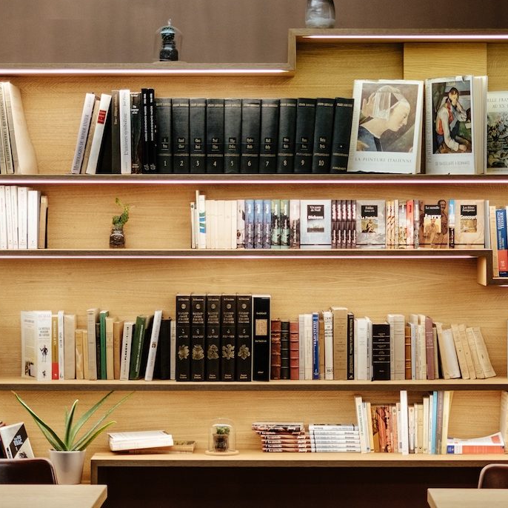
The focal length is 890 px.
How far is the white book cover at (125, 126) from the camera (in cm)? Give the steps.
Edge pixels: (123, 89), (125, 174)
True span: about 32.9 cm
Apparent span = sqrt((125 - 123)^2 + (174 - 89)^2) = 85 px
Depth = focal length * true span / apparent span = 890 * 32.9 / 85 = 344.5 cm
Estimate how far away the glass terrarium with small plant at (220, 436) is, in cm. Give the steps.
Edge pixels: (221, 418), (221, 455)
True span: about 14.9 cm
Apparent span = 455 - 418 = 37 px
Depth = focal length * true span / apparent span = 890 * 14.9 / 37 = 358.4 cm
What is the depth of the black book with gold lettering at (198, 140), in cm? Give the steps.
Edge pixels: (197, 98), (197, 173)
True span: about 29.3 cm
Apparent span = 173 - 98 = 75 px
Depth = focal length * true span / apparent span = 890 * 29.3 / 75 = 347.7 cm
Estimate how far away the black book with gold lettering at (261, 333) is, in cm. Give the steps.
Edge pixels: (261, 295), (261, 381)
True span: about 33.8 cm
Apparent span = 381 - 295 = 86 px
Depth = focal length * true span / apparent span = 890 * 33.8 / 86 = 349.8 cm
